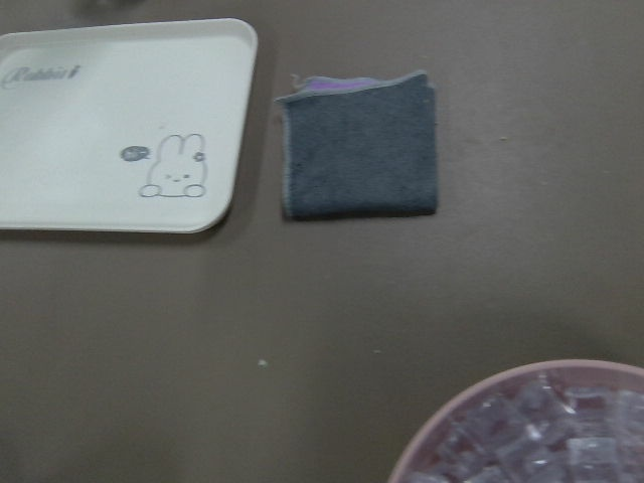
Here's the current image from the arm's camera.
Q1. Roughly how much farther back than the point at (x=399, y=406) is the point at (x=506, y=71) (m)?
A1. 0.078 metres.

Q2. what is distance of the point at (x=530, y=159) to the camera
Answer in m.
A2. 0.364 metres.

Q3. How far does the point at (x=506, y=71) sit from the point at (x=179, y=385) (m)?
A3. 0.364 metres.

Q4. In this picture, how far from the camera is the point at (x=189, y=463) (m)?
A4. 0.320 metres.

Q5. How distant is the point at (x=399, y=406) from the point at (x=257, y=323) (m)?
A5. 0.117 metres.

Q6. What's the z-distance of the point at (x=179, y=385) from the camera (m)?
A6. 0.339 metres.

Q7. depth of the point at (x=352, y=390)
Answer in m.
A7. 0.322 metres.

